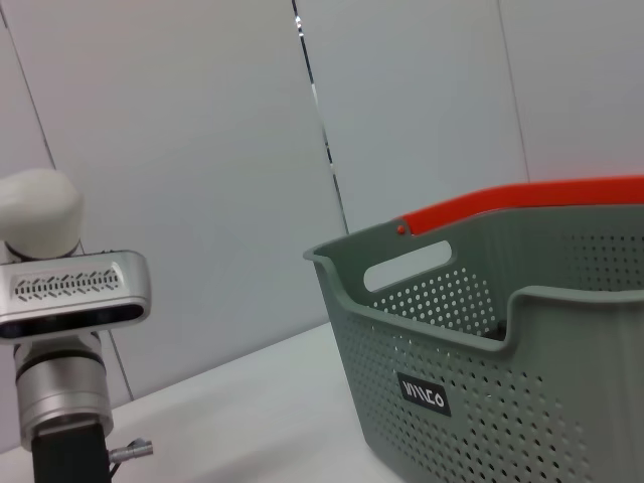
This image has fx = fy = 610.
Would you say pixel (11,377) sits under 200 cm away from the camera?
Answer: yes
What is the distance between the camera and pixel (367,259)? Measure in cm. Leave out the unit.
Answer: 60.5
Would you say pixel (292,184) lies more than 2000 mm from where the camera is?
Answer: no
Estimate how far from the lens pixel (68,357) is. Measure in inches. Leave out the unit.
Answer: 17.7
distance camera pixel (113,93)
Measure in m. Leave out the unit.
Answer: 0.835
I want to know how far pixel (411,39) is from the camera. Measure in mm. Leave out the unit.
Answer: 766
